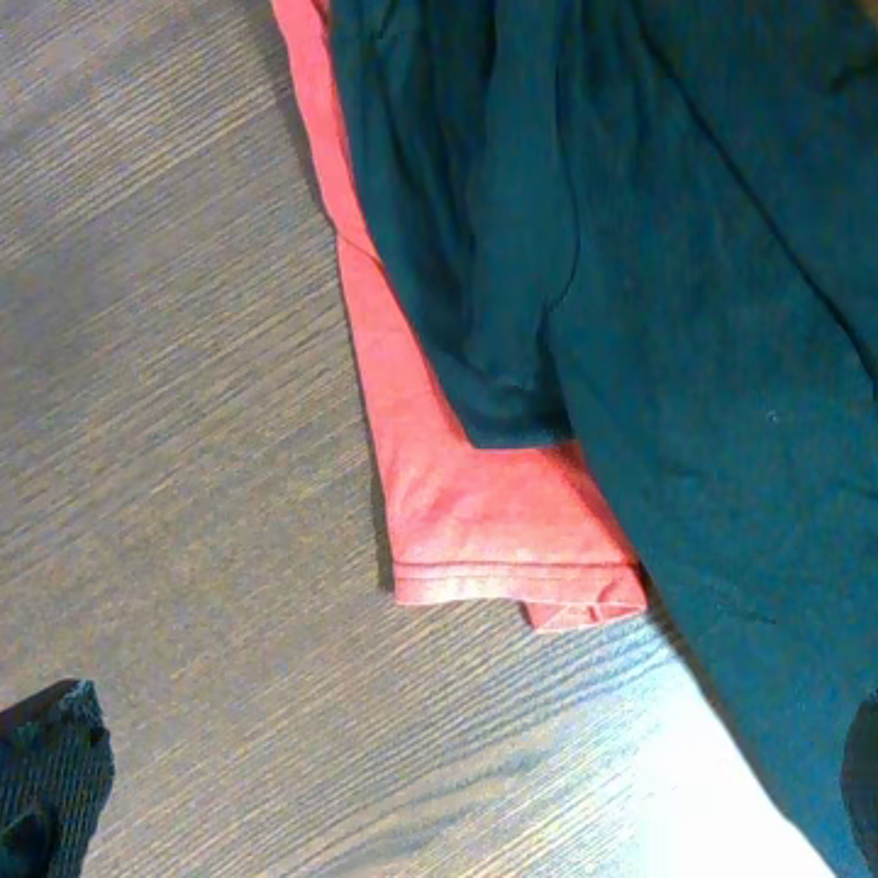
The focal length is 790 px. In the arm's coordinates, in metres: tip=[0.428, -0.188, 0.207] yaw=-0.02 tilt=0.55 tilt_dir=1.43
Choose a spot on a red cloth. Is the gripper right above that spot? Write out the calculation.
Red cloth: at (501, 528)
Going straight down, the gripper lands at: (437, 593)
Error right in the image: about 0.024 m
Error up in the image: about 0.024 m
Image right, in the arm's axes = (cos(yaw), sin(yaw)) = (cos(-0.02), sin(-0.02)) = (1.000, -0.020)
Image up, in the arm's axes = (-sin(yaw), cos(yaw)) = (0.020, 1.000)
Move = error right * image right + error up * image up = 0.024 * (1.000, -0.020) + 0.024 * (0.020, 1.000) = (0.024, 0.024) m
New position = tip + move = (0.428, -0.188) + (0.024, 0.024) = (0.452, -0.164) m
Distance to move = sqrt(0.024^2 + 0.024^2) = 0.034 m
Lined up (within 0.02 m)? 0.034 >= 0.02, so no
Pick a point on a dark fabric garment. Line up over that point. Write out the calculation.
Dark fabric garment: at (718, 267)
Going straight down, the gripper lands at: (437, 593)
Error right in the image: about 0.101 m
Error up in the image: about 0.119 m
Image right, in the arm's axes = (cos(yaw), sin(yaw)) = (cos(-0.02), sin(-0.02)) = (1.000, -0.020)
Image up, in the arm's axes = (-sin(yaw), cos(yaw)) = (0.020, 1.000)
Move = error right * image right + error up * image up = 0.101 * (1.000, -0.020) + 0.119 * (0.020, 1.000) = (0.103, 0.117) m
New position = tip + move = (0.428, -0.188) + (0.103, 0.117) = (0.531, -0.071) m
Distance to move = sqrt(0.103^2 + 0.117^2) = 0.156 m
Lined up to begin with (within 0.02 m)? 0.156 >= 0.02, so no
